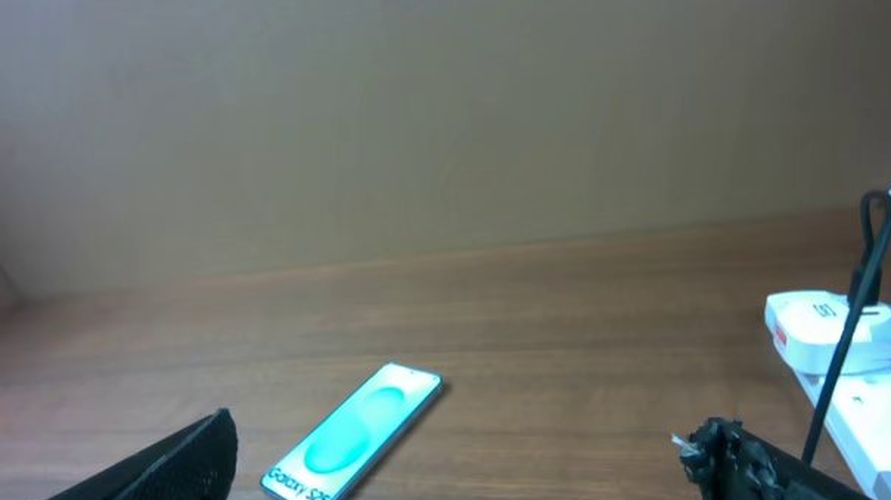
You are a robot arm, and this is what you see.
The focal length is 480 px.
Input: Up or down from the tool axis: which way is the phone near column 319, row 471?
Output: down
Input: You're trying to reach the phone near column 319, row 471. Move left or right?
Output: left
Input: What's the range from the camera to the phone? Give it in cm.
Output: 33.4
